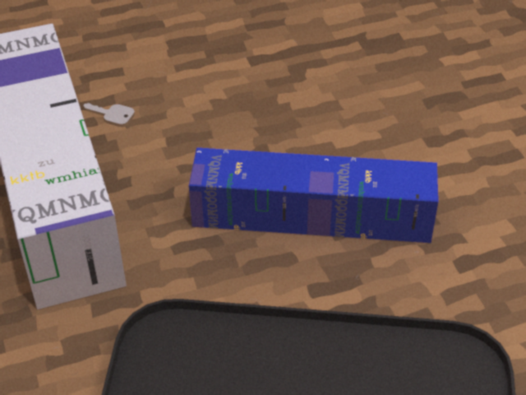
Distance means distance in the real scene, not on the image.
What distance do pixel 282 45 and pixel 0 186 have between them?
283 millimetres

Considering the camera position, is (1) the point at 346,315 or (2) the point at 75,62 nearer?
(1) the point at 346,315

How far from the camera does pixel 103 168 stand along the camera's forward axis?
2.559ft

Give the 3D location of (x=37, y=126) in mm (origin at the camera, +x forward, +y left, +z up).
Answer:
(702, 161, 51)

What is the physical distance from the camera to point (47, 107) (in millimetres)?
716

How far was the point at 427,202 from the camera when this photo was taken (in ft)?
2.27

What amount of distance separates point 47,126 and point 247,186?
0.15m

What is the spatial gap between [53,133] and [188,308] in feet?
0.51

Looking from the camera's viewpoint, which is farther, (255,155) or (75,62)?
(75,62)

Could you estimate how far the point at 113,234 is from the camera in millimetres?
655

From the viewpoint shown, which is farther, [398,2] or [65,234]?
[398,2]

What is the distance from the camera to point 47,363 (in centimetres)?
65.3

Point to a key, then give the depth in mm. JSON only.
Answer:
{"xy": [113, 113], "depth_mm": 819}

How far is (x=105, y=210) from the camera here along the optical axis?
0.65 meters

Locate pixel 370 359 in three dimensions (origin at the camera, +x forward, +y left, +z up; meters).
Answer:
(0.651, -0.071, -0.107)

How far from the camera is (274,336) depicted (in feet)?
2.18

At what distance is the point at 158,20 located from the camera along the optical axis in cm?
91.4

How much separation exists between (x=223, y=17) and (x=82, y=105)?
0.17m
